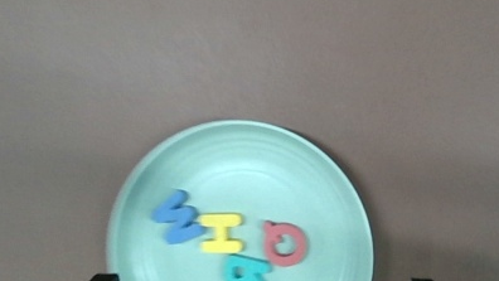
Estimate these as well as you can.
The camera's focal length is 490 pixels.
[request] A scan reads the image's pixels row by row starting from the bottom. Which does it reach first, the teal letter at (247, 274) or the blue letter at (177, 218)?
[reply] The teal letter
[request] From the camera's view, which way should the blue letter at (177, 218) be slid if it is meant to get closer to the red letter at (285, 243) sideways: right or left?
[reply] Right
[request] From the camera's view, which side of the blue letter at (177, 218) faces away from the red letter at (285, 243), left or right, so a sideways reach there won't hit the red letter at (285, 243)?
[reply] Left
